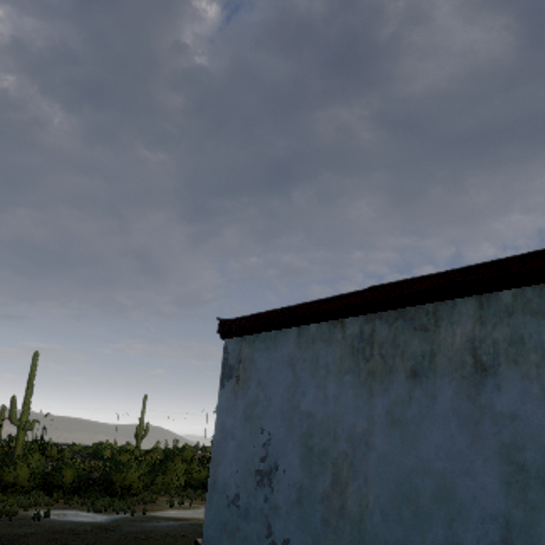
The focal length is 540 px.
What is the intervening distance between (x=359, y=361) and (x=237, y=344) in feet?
8.06

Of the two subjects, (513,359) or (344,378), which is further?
(344,378)

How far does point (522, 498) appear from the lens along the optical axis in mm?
3782

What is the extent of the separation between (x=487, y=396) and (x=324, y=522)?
2289 millimetres

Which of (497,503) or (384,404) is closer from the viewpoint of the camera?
(497,503)

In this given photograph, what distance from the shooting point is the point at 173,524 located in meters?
18.9

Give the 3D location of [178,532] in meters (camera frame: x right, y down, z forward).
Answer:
(-2.97, 8.42, 16.87)

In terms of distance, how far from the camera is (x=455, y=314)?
15.6ft

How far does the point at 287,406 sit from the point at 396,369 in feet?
5.63

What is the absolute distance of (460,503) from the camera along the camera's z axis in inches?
165

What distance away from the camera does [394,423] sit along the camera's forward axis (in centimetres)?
496

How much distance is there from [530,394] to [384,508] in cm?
180

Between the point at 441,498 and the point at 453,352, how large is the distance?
1273 mm

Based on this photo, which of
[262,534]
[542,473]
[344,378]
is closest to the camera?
[542,473]

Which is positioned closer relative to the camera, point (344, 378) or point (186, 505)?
point (344, 378)

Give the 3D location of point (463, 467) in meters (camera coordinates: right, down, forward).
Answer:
(1.62, 1.65, 4.25)

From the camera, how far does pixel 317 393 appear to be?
5.96 meters

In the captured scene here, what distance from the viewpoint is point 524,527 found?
371 cm

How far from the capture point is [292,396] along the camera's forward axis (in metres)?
6.30

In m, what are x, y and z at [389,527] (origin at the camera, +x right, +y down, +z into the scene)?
(1.10, 2.37, 4.68)

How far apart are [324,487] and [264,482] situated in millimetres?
1085

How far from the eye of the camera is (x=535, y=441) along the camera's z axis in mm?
3828

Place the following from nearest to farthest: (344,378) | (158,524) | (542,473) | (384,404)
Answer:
1. (542,473)
2. (384,404)
3. (344,378)
4. (158,524)
